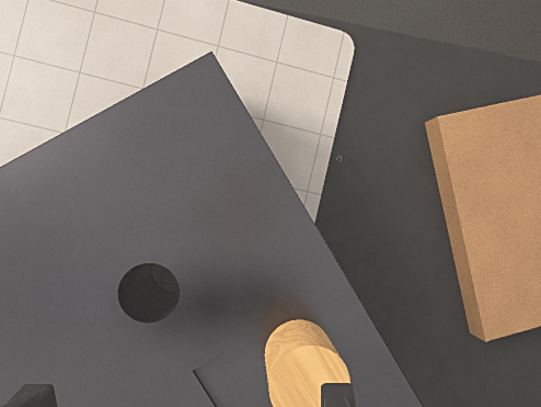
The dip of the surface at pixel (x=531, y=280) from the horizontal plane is 0°.
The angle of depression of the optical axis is 87°.
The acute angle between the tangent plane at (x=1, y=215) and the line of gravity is 90°.
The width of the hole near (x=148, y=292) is 2.8 centimetres.
